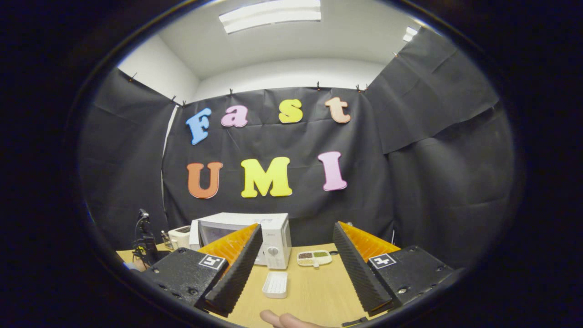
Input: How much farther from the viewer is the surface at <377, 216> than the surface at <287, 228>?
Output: 14.6 cm
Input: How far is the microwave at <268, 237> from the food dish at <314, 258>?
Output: 28.0 cm
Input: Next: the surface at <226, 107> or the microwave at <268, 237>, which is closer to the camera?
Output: the microwave at <268, 237>
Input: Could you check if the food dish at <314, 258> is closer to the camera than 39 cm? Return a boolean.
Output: false
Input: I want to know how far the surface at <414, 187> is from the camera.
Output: 61.1 cm
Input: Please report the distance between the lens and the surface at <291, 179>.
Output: 96.3 cm
